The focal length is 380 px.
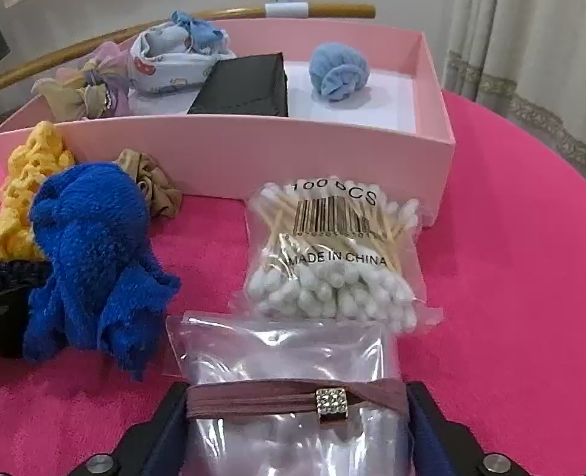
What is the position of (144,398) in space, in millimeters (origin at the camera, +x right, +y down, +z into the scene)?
(-52, 54, 115)

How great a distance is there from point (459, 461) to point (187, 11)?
1541 mm

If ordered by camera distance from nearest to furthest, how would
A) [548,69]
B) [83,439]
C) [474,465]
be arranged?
[474,465]
[83,439]
[548,69]

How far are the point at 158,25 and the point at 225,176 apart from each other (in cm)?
19.0

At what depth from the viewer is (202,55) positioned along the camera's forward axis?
27.4cm

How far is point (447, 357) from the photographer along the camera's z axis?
126mm

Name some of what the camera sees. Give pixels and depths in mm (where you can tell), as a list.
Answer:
- mauve elastic hair tie (251, 403)
- light-blue scrunchie (339, 73): 259 mm
- hot-pink cloth (513, 243): 169 mm
- clear plastic bag (294, 475)
- pink cardboard box (312, 164): 164 mm

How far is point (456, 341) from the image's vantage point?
0.13 meters

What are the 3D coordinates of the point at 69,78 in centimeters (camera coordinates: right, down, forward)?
(-16.0, -12.3, 22.1)

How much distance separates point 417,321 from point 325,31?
31.2cm

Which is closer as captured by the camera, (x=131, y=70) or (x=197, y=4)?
(x=131, y=70)

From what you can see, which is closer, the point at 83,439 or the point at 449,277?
the point at 83,439

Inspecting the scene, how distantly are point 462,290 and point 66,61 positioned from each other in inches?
49.06

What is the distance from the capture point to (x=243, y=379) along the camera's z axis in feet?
0.33

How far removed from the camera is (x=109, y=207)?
4.76 inches

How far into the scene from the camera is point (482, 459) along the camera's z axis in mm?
66

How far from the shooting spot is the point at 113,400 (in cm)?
11.3

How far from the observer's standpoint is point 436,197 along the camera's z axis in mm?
160
